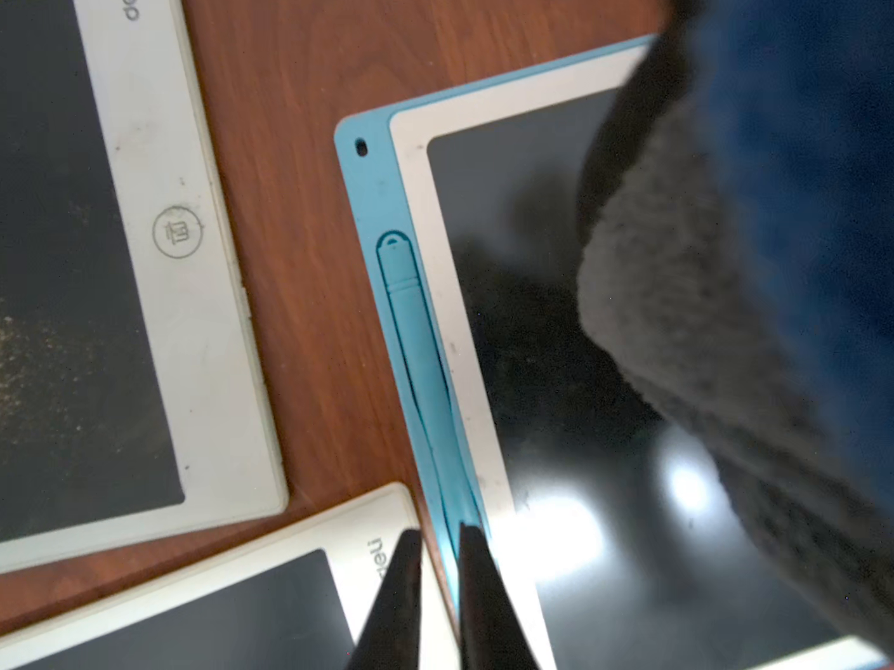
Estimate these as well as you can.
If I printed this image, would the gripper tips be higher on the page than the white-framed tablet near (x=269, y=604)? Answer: yes
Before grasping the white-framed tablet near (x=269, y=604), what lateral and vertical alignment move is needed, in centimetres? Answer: left by 5.1, down by 4.2
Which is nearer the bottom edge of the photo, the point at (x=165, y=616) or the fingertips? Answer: the point at (x=165, y=616)
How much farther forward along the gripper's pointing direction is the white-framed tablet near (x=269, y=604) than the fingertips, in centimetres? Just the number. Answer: 1.2
